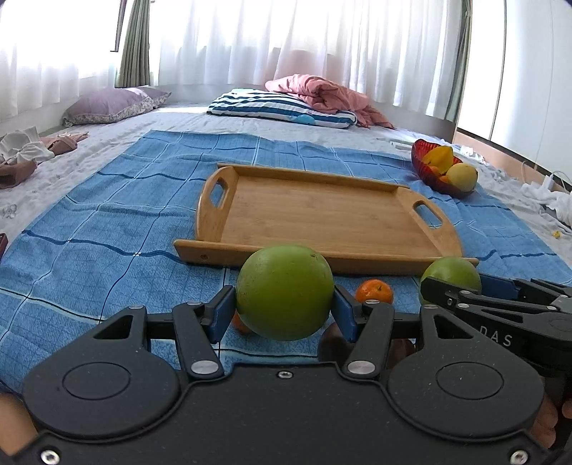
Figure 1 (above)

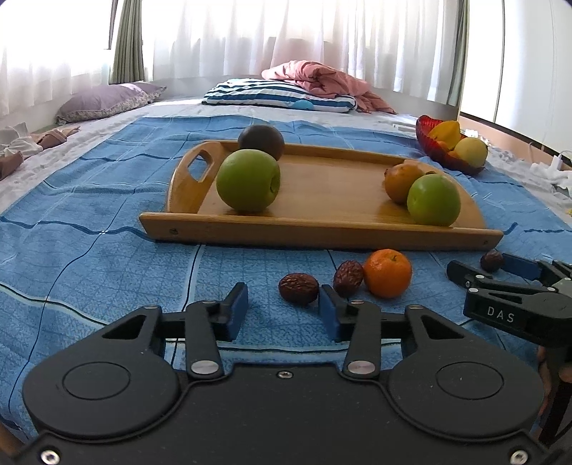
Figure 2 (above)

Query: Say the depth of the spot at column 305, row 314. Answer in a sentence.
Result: The spot at column 305, row 314 sits 15.8 centimetres from the camera.
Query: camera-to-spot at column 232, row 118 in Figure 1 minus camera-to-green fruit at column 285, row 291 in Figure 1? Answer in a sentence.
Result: The additional distance from the camera to the spot at column 232, row 118 in Figure 1, beyond the green fruit at column 285, row 291 in Figure 1, is 95.5 centimetres.
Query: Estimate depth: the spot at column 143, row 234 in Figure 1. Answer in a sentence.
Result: The camera is separated from the spot at column 143, row 234 in Figure 1 by 29.4 centimetres.
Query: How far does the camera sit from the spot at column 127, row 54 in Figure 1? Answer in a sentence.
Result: The spot at column 127, row 54 in Figure 1 lies at roughly 115.3 centimetres from the camera.
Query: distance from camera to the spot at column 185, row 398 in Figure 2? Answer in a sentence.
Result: Measured from the camera, the spot at column 185, row 398 in Figure 2 is 4.8 centimetres away.
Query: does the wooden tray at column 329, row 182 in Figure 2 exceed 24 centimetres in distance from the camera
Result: yes
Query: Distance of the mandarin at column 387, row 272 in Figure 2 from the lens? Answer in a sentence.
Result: Relative to the camera, the mandarin at column 387, row 272 in Figure 2 sits at a depth of 17.0 centimetres.
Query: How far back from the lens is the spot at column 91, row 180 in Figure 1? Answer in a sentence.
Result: From where the picture was taken, the spot at column 91, row 180 in Figure 1 is about 38.9 centimetres away.
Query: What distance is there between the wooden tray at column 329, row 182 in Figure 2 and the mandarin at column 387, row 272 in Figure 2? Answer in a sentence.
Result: Taking depth into account, the wooden tray at column 329, row 182 in Figure 2 and the mandarin at column 387, row 272 in Figure 2 are 19.0 centimetres apart.
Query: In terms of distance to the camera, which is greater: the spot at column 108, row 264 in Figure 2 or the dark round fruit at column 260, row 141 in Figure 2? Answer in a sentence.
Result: Between the spot at column 108, row 264 in Figure 2 and the dark round fruit at column 260, row 141 in Figure 2, the more distant from the lens is the dark round fruit at column 260, row 141 in Figure 2.
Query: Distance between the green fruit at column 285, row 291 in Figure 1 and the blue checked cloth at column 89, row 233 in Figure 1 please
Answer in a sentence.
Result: Taking depth into account, the green fruit at column 285, row 291 in Figure 1 and the blue checked cloth at column 89, row 233 in Figure 1 are 29.1 centimetres apart.
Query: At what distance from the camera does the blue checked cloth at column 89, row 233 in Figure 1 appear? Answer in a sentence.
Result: The blue checked cloth at column 89, row 233 in Figure 1 appears at a camera distance of 27.4 centimetres.
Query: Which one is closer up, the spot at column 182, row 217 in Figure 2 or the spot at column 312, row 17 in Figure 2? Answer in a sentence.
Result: Weighing the spot at column 182, row 217 in Figure 2 against the spot at column 312, row 17 in Figure 2 for camera distance, the nearer is the spot at column 182, row 217 in Figure 2.
